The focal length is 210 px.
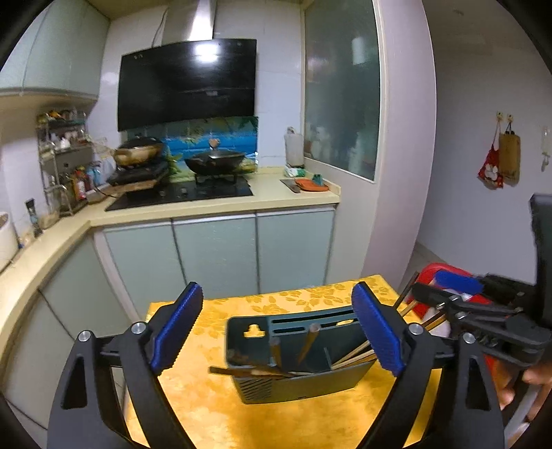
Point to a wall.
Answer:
[483, 173]

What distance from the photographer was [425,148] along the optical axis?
65.9cm

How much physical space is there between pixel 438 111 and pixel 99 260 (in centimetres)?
280.7

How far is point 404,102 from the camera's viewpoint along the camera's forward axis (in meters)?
0.556

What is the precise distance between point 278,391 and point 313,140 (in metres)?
1.240

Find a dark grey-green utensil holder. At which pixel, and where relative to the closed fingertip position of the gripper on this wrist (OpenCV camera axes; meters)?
[305,380], offset (0.040, 0.166, 0.099)

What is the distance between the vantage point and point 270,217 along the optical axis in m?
0.925

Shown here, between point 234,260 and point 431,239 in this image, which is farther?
point 431,239

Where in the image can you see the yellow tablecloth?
(214, 408)

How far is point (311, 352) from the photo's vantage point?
10.55 inches

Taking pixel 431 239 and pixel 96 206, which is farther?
pixel 431 239

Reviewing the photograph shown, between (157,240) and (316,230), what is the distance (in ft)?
2.425

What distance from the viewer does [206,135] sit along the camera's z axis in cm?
119.2

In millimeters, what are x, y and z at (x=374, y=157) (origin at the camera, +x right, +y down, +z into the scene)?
(359, -262, 686)

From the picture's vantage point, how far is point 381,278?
0.575 m

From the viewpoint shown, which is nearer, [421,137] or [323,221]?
[421,137]

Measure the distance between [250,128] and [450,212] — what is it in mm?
1868

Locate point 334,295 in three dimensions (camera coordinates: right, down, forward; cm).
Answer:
(15.4, 17.2, 52.4)

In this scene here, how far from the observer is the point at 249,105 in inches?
42.16

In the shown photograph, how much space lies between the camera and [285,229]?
97.1 centimetres
